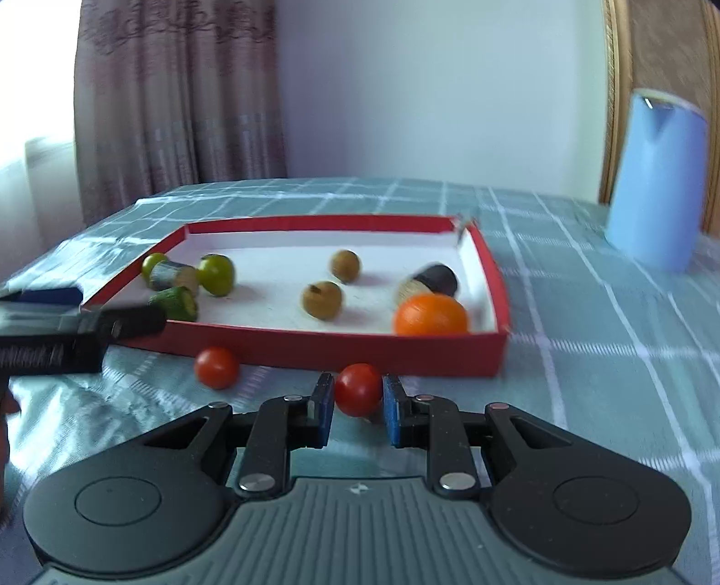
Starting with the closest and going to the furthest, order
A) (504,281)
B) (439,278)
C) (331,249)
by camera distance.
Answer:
1. (439,278)
2. (504,281)
3. (331,249)

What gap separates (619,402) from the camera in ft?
0.520

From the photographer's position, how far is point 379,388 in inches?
5.35

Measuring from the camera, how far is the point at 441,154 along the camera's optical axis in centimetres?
107.8

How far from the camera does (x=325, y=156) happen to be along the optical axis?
4.267 feet

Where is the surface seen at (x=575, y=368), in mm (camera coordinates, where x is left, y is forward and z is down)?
(-143, 190, 49)

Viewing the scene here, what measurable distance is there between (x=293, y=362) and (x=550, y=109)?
3.483 feet

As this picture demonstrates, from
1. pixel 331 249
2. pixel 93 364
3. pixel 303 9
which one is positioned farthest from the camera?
pixel 303 9

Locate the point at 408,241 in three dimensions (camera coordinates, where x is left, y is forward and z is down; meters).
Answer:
(-0.050, 0.346, -0.053)

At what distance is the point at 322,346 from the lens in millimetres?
185

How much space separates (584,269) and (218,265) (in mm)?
363

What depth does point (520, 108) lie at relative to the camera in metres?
0.865

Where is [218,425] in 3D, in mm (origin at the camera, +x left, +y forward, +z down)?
(35, 75, 33)

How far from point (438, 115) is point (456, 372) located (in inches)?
41.85

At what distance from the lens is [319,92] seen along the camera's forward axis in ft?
3.842

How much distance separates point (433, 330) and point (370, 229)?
18.7cm

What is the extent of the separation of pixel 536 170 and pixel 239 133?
3.618 ft

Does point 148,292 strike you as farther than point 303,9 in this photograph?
No

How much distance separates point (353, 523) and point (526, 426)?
54 millimetres

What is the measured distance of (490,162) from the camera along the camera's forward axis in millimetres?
1004

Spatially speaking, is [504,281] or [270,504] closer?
[270,504]

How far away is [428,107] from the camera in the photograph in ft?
3.333

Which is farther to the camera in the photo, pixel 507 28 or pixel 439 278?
pixel 507 28
